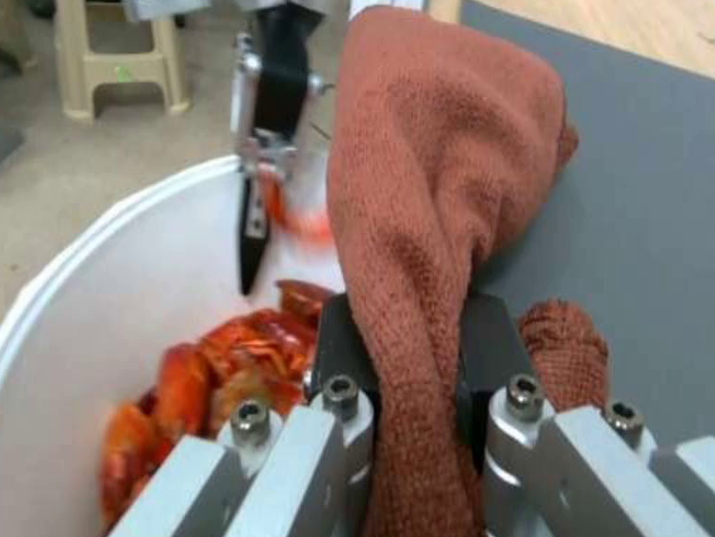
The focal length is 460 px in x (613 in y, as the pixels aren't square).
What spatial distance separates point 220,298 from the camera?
30.6cm

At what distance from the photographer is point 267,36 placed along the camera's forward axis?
0.818 feet

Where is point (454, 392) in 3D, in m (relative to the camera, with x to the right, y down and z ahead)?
(0.021, 0.020, 0.100)

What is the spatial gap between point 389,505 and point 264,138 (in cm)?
20.9

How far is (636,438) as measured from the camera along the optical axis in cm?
8.1

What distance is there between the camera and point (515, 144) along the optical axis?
143mm

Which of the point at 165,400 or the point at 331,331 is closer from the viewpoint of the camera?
the point at 331,331

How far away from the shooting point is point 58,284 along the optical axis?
0.720ft

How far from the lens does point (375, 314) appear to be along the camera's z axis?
3.94 inches

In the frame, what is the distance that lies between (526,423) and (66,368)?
22.1 cm

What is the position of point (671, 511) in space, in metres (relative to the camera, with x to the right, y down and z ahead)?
(0.042, 0.024, 0.061)

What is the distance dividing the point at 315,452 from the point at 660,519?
0.049m

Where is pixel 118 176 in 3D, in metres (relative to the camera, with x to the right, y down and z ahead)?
(-0.705, -0.204, 1.366)

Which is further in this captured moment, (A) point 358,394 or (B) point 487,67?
(B) point 487,67

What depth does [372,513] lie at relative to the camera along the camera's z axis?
0.307 feet

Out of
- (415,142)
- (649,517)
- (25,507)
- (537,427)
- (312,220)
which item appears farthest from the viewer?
(312,220)

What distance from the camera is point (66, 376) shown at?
0.224 m

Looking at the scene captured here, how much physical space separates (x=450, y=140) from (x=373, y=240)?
4.3 cm

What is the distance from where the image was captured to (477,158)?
0.445 ft

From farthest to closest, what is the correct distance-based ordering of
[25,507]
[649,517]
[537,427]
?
[25,507] > [537,427] > [649,517]

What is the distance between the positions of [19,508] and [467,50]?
222 millimetres

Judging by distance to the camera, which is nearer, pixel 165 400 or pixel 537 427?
pixel 537 427
